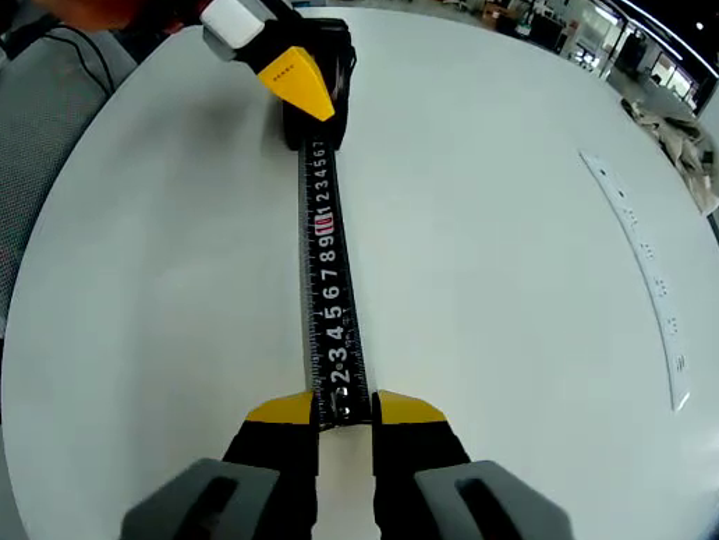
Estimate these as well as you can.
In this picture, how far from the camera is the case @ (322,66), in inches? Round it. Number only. 6
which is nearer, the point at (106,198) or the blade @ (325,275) blade @ (325,275)
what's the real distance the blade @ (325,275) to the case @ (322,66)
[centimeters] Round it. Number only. 13
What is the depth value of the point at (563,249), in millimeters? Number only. 185
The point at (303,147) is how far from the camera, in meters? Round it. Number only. 0.19
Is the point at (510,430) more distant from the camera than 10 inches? no
